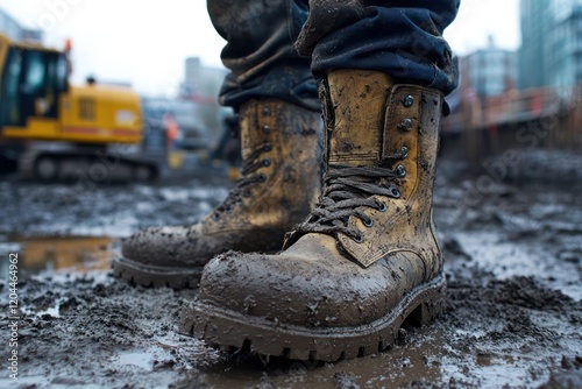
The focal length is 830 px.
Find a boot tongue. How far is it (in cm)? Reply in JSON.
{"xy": [356, 117], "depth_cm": 86.2}
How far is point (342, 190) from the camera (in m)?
0.852
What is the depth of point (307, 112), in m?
1.040
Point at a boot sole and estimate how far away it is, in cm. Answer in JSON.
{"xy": [311, 338], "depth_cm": 73.4}
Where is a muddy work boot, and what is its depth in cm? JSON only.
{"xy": [342, 238], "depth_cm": 80.8}
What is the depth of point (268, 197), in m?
1.026
